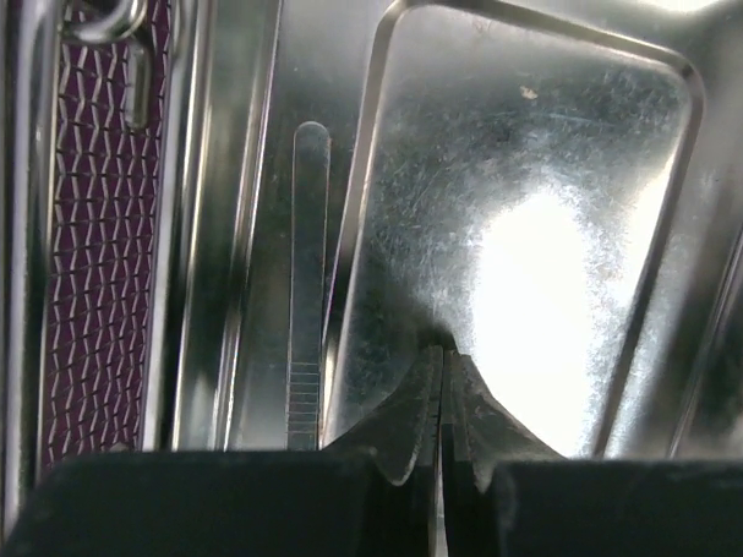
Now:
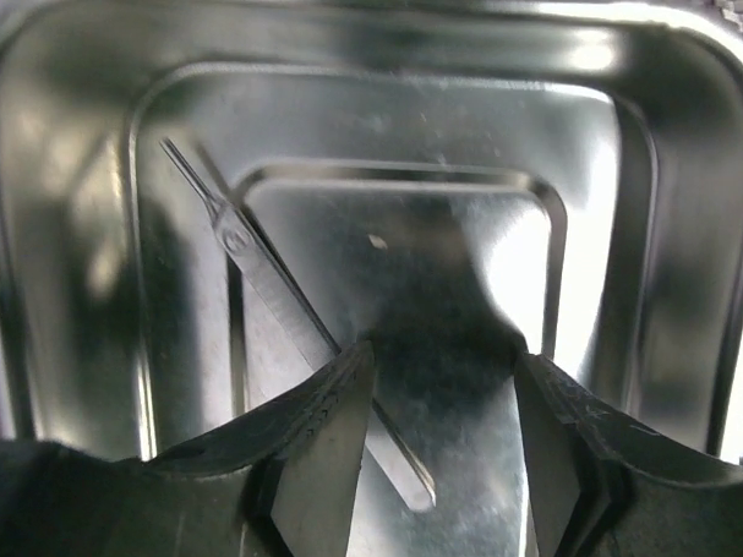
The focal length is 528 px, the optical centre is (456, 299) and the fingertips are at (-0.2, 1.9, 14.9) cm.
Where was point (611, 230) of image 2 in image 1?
[740, 133]
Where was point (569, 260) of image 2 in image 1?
[697, 153]
